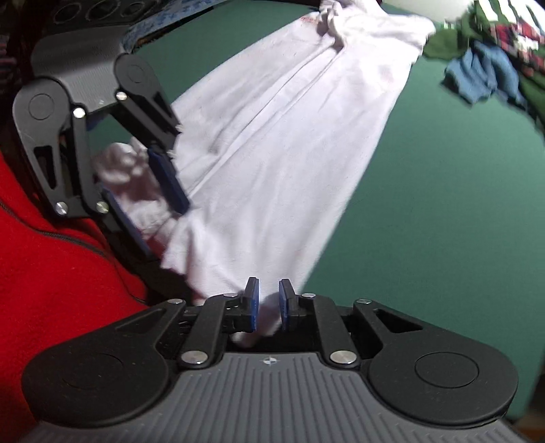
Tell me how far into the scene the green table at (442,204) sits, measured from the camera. Depth: 19.5 cm.
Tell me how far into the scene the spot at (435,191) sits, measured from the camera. Depth: 20.1 cm.
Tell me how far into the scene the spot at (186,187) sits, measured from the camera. Depth: 21.2 cm.
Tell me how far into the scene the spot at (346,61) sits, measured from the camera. Depth: 28.8 cm.
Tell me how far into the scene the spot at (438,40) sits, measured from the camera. Depth: 31.5 cm.
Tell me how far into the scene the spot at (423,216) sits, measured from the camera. Depth: 19.2 cm.
